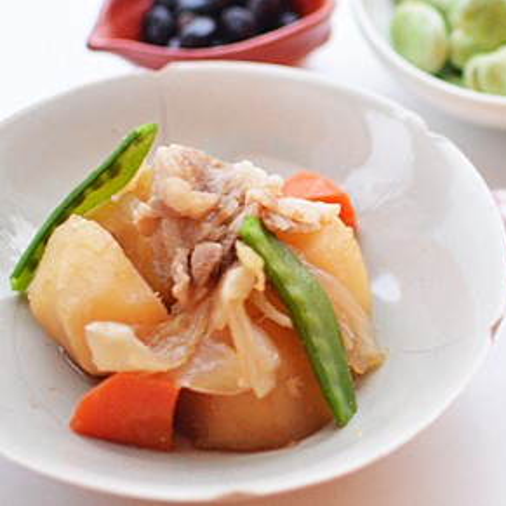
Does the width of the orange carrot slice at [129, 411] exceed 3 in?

No.

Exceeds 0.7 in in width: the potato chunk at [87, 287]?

Yes.

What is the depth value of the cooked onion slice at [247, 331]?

11.7 in.

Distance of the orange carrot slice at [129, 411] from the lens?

11.6 in.

